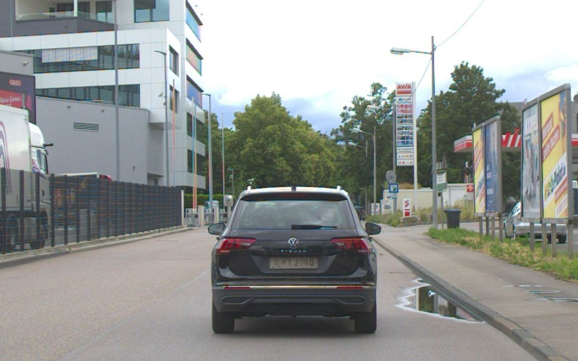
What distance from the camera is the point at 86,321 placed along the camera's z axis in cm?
2112

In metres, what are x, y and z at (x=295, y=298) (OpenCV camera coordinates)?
(0.07, 1.20, 17.58)

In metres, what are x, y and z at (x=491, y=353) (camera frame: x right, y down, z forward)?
(1.95, 1.66, 16.61)

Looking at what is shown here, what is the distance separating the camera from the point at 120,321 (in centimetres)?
2124

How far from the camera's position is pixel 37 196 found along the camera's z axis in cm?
4418

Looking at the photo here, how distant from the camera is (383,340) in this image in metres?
18.0

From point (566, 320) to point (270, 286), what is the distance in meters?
3.88

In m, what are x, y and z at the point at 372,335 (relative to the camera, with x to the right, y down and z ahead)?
(0.89, 1.65, 18.41)

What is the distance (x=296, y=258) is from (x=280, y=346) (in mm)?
959

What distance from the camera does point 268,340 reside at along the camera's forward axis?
58.9ft

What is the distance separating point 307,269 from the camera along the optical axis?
58.4ft

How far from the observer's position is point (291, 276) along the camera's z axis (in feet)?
57.9

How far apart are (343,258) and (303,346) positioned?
1056 millimetres

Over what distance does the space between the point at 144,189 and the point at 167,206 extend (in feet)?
32.4

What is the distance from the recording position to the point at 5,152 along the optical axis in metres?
45.0

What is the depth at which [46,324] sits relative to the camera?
20173 millimetres
